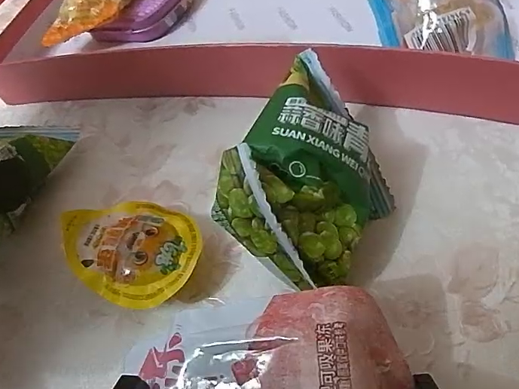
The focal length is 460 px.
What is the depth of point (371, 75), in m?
0.16
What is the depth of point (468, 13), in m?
0.15
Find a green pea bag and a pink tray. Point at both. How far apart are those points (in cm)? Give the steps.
Green pea bag: pixel (300, 190), depth ~ 12.0 cm
Pink tray: pixel (513, 91), depth ~ 14.2 cm
Offset across the image ~ 8.8 cm
Depth offset = 14.2 - 12.0 = 2.2 cm
Total distance = sqrt(offset across the image**2 + depth offset**2) = sqrt(8.8**2 + 2.2**2) = 9.1 cm
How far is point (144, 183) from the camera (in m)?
0.17
